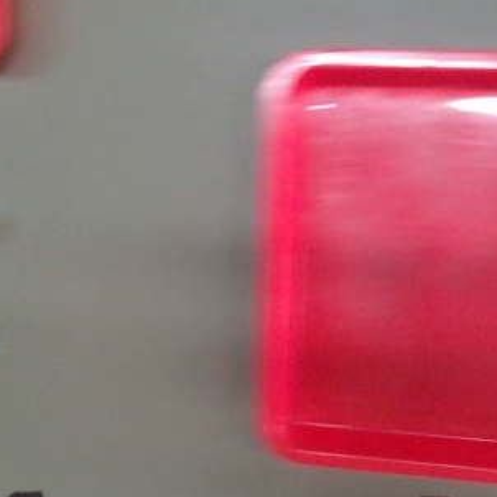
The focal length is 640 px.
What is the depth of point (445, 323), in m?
0.53
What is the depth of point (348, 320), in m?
0.54
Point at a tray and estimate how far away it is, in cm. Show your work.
Pixel: (451, 259)
Endpoints: (452, 51), (452, 478)
Apparent size = 478 − 51 = 427 px
Actual size ≈ 33.4 cm
Depth = focal length × actual size ÷ apparent size = 640 × 33.4 ÷ 427 = 50.1 cm
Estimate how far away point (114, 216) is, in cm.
55.3
